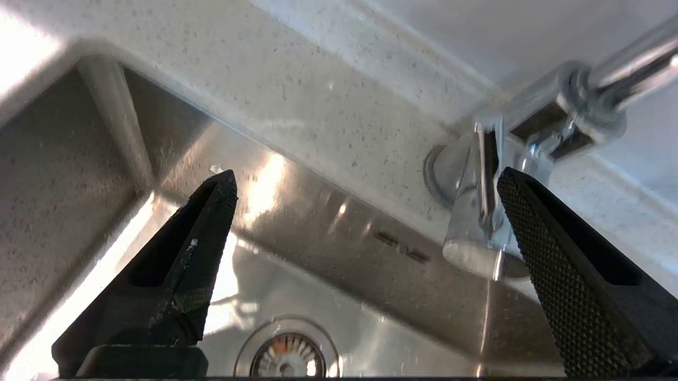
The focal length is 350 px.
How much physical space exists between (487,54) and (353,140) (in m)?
0.125

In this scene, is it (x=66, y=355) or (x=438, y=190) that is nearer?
(x=66, y=355)

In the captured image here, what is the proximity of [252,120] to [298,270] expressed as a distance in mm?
213

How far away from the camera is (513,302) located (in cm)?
29.9

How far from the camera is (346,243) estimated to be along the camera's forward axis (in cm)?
30.9

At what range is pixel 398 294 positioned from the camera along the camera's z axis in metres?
0.362

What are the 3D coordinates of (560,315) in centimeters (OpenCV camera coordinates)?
(5.3, 2.9, 8.2)

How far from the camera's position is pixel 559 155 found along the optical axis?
19.3 cm

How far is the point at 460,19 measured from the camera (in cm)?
25.2

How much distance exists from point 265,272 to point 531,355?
290 mm

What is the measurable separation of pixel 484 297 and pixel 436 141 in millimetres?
146

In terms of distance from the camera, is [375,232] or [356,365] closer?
[375,232]

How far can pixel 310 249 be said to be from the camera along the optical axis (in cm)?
34.9

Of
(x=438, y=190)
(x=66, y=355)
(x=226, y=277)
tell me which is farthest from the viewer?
(x=226, y=277)

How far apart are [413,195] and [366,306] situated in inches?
8.00

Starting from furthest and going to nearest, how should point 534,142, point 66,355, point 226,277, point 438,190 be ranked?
point 226,277
point 438,190
point 534,142
point 66,355

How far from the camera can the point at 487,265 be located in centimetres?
18.5

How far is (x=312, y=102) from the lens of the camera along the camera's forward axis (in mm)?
252

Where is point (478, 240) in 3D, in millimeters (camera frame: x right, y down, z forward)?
(73, 23, 180)

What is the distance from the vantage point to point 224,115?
22.5 centimetres

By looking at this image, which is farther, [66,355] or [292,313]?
[292,313]

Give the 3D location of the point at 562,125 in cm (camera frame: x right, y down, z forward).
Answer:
(11.5, -3.6, 17.6)

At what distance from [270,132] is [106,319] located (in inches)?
6.94
